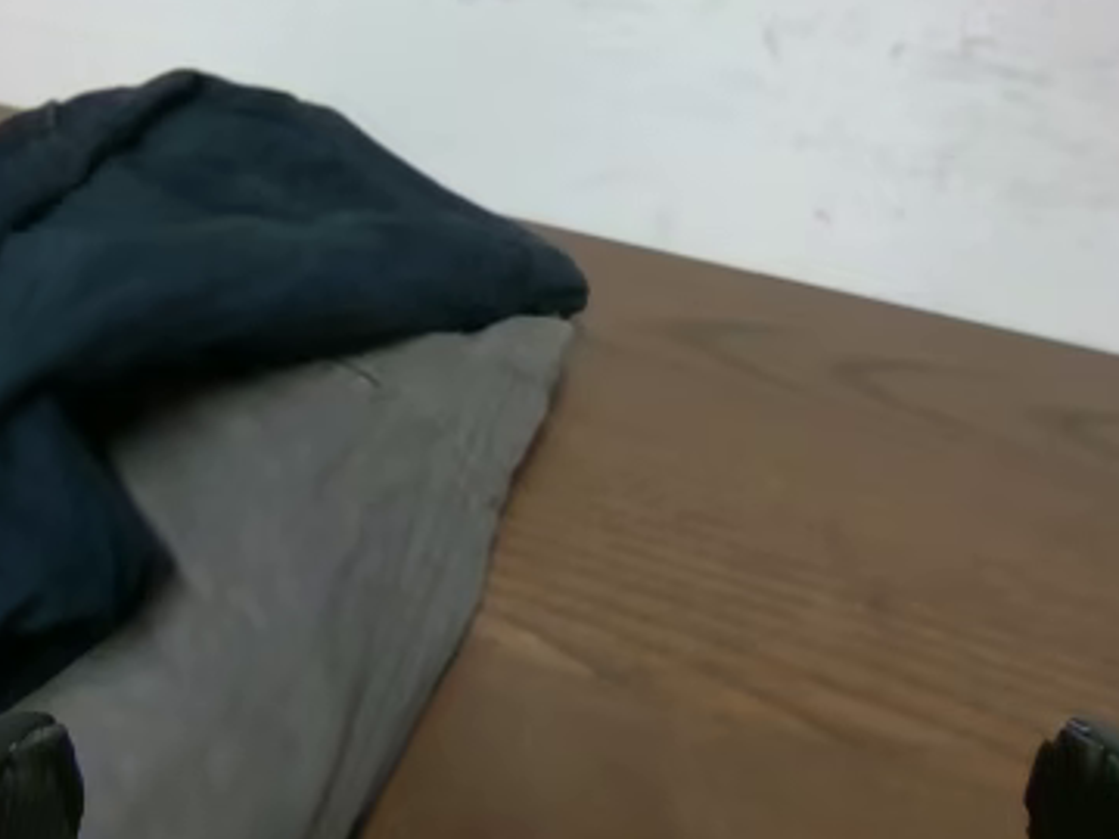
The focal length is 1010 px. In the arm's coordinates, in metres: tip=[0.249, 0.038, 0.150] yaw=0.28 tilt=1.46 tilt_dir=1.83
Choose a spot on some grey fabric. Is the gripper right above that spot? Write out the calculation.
Grey fabric: pixel (309, 604)
Where the gripper would land: below the image
Offset right in the image ≈ -0.050 m
Offset up in the image ≈ 0.140 m
Image right, in the arm's axes = (cos(yaw), sin(yaw)) = (cos(0.28), sin(0.28)) = (0.961, 0.276)
Image up, in the arm's axes = (-sin(yaw), cos(yaw)) = (-0.276, 0.961)
Move = offset right × image right + offset up × image up = -0.050 × (0.961, 0.276) + 0.140 × (-0.276, 0.961) = (-0.087, 0.121) m
Goal = tip + move = (0.249, 0.038) + (-0.087, 0.121) = (0.162, 0.159) m
Length of the move = √((-0.087)² + 0.121²) = 0.149 m
Lined up (within 0.02 m)? 0.149 ≥ 0.02, so no
